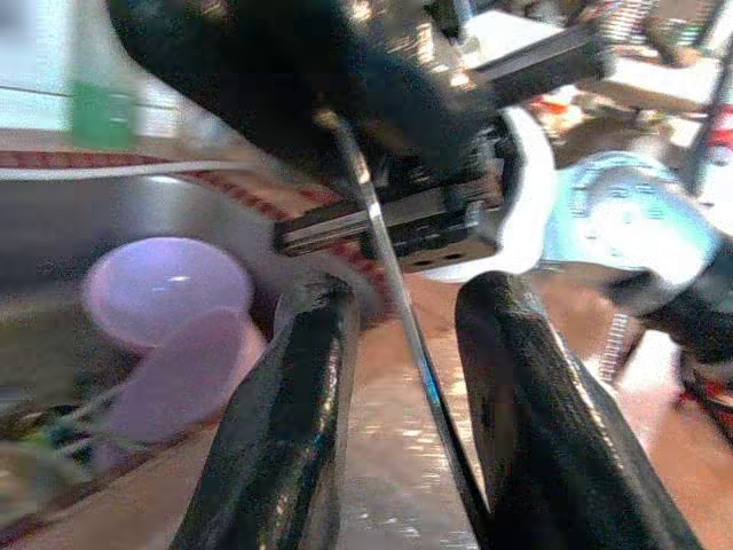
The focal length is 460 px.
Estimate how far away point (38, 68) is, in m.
0.44
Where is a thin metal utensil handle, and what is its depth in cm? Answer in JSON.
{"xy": [474, 515], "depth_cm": 7.5}
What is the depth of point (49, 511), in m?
0.15
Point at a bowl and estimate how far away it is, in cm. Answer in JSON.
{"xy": [156, 283], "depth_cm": 46.2}
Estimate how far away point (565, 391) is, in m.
0.06
